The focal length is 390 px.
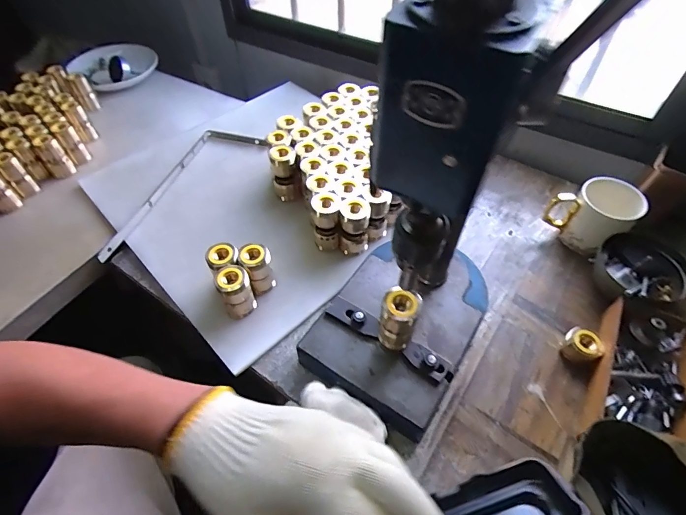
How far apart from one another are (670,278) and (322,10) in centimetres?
90.3

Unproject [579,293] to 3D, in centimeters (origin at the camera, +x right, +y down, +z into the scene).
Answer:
(34.4, 5.3, 56.5)

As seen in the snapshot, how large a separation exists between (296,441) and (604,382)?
399mm

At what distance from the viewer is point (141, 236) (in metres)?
0.619

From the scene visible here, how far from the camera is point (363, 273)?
53.7cm

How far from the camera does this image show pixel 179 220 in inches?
25.29

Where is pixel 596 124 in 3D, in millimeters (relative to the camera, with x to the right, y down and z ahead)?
(415, -218, 637)

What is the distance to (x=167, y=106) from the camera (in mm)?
849

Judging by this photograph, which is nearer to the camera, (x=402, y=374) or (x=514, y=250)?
(x=402, y=374)

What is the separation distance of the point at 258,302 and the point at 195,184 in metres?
0.271

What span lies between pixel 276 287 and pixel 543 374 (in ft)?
1.240

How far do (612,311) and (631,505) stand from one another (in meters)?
0.248

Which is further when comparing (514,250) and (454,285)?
(514,250)

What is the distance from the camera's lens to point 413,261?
0.315 m

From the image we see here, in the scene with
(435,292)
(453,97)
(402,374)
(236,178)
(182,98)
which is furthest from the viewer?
(182,98)

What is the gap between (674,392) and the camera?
0.444 m

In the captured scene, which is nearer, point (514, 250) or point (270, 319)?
point (270, 319)

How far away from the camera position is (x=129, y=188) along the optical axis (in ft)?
2.263

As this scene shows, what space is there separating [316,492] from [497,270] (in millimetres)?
460

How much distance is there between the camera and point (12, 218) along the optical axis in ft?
2.186

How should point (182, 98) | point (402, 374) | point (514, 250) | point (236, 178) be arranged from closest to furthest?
point (402, 374), point (514, 250), point (236, 178), point (182, 98)

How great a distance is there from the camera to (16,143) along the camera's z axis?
0.674m

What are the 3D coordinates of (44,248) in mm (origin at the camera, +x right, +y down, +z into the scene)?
(-492, -15, 639)
